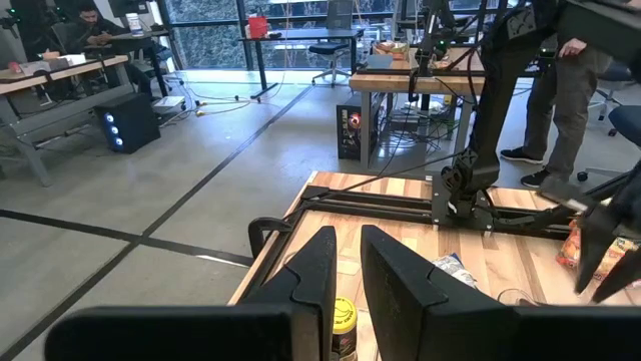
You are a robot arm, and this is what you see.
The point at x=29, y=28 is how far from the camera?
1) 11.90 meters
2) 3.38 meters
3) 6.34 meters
2
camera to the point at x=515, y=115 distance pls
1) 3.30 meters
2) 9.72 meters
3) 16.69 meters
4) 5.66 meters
1
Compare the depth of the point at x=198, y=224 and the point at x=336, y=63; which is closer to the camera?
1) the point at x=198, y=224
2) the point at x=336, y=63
1
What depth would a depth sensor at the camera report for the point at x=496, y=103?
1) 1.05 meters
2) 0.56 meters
2
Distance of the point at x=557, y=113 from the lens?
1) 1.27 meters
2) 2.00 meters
2
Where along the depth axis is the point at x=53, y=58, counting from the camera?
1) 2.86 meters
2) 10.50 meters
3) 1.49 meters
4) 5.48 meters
1
